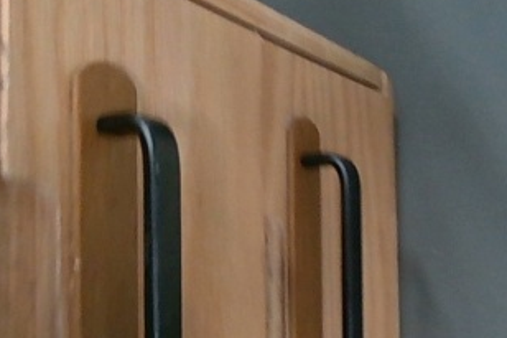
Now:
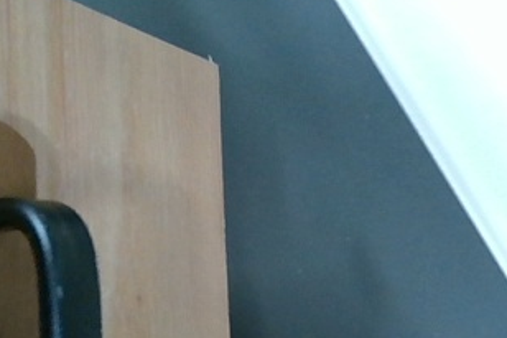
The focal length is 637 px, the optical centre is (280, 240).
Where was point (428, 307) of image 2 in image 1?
out of view
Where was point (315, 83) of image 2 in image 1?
out of view
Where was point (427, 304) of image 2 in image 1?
out of view
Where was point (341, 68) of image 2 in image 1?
out of view
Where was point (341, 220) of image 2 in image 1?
out of view
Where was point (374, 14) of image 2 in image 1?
out of view
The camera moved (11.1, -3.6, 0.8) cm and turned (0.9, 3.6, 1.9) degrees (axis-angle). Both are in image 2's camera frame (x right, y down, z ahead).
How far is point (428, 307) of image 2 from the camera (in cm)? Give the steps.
Same point in image 1: out of view, so can't triangulate
Depth by eye ≈ 37.4 cm
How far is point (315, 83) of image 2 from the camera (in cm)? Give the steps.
Same point in image 1: out of view, so can't triangulate
Depth by eye ≈ 41.4 cm
